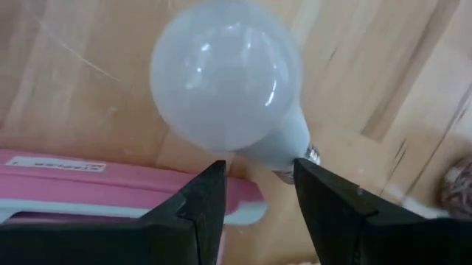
Is the lightbulb at [226, 62] less than 3 centimetres from where the fingers end? Return a boolean. -> False
